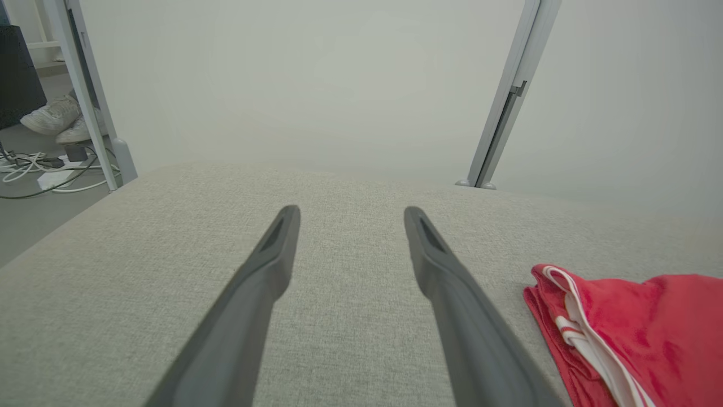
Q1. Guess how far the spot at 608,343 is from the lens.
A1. 0.180 m.

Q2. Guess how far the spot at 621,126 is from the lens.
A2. 0.640 m.

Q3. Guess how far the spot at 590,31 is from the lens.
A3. 0.553 m.

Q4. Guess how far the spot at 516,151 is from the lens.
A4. 0.698 m.

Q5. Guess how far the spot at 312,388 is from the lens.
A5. 0.167 m.

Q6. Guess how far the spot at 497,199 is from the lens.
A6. 0.409 m.

